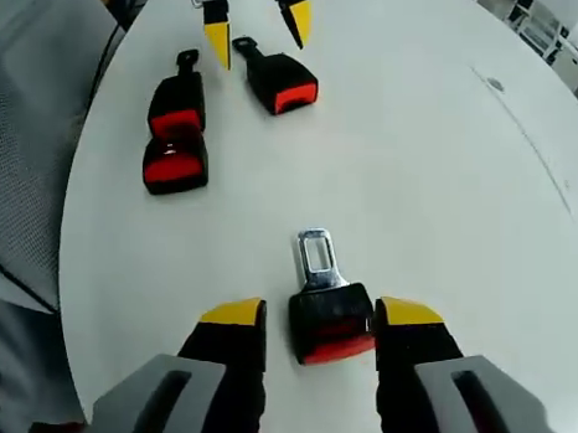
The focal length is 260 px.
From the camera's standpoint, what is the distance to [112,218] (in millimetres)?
187

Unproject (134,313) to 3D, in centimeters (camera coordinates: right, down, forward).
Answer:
(-11.3, 7.2, 15.9)

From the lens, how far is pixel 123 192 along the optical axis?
0.20m

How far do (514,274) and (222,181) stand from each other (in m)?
0.29

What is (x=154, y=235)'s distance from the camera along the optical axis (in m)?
0.19

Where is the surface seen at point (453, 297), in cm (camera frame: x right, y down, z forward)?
(13.1, 6.9, 17.8)

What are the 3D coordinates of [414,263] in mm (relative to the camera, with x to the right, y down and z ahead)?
(98, 39, 189)

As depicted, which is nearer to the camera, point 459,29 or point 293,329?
point 293,329

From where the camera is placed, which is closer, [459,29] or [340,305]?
[340,305]

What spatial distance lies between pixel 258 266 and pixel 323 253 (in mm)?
46

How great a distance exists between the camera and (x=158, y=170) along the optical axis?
0.18m

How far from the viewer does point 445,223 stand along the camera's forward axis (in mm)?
206

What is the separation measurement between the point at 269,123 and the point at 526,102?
535mm

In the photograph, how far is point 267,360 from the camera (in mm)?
155

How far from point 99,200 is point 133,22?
0.40 metres

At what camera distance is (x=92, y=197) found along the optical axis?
193 millimetres

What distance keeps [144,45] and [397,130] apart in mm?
388

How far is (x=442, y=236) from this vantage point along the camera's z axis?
0.20 m

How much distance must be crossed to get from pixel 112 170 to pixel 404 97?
1.101 ft

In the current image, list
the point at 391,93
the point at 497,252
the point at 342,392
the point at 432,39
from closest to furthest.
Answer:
the point at 342,392
the point at 497,252
the point at 391,93
the point at 432,39

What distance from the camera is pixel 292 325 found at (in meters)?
0.15

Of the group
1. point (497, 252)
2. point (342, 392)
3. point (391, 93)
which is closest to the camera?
point (342, 392)

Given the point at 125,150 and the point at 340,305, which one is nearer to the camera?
the point at 340,305
